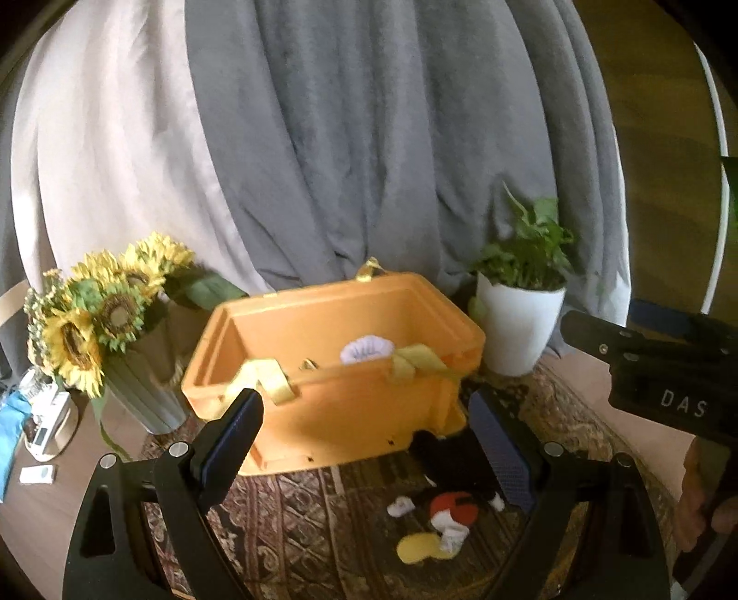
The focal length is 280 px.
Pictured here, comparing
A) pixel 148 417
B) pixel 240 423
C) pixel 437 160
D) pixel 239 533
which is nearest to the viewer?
pixel 240 423

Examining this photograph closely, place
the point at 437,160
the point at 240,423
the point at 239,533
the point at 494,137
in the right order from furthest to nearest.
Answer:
1. the point at 437,160
2. the point at 494,137
3. the point at 239,533
4. the point at 240,423

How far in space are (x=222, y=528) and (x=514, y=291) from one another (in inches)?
17.83

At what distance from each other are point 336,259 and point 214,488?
0.404m

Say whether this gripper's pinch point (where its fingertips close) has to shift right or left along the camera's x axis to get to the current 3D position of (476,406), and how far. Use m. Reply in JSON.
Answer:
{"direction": "right", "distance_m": 0.042}

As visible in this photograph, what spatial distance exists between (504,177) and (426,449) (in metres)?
0.393

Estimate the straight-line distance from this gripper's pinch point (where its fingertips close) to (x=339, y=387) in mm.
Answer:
122

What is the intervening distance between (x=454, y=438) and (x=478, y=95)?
1.536 feet

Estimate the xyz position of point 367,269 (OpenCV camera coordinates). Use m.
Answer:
(0.002, -0.062, 0.397)

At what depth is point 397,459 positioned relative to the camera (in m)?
0.301

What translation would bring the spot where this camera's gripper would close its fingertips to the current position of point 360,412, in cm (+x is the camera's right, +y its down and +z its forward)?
(-0.6, 6.5, 14.4)

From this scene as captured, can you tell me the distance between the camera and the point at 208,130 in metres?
0.335

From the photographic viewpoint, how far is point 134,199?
0.314 m

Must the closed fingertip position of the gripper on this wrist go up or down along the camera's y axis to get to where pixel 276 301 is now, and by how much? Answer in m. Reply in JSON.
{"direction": "up", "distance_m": 0.052}

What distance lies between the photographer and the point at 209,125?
12.86 inches

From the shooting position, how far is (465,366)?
0.855 feet

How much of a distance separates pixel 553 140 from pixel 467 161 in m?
0.154

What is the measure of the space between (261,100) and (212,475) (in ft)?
1.291

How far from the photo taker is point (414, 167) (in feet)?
1.135

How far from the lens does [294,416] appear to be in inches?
10.20

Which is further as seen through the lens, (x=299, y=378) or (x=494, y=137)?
(x=494, y=137)

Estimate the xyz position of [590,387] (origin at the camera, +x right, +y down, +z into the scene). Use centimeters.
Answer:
(37.4, 12.3, 35.1)

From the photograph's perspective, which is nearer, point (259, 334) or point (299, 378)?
point (299, 378)

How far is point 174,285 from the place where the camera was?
1.132 feet

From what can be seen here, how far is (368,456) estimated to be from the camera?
0.298 metres

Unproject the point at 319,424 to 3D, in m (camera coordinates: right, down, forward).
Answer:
(-0.048, 0.113, 0.272)

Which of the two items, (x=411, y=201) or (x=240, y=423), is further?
(x=411, y=201)
